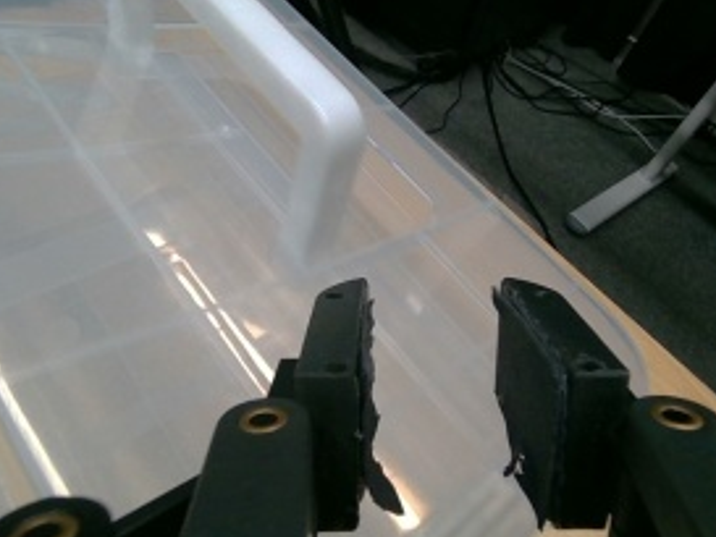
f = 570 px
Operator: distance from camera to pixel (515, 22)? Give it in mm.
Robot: 1756 mm.
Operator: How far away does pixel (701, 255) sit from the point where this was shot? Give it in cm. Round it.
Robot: 152 cm.
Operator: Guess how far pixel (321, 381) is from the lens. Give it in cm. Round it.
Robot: 7 cm.
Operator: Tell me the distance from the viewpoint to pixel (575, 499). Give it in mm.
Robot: 75 mm.
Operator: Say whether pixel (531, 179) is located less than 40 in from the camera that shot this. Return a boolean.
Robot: False
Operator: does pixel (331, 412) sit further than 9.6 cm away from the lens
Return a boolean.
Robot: False
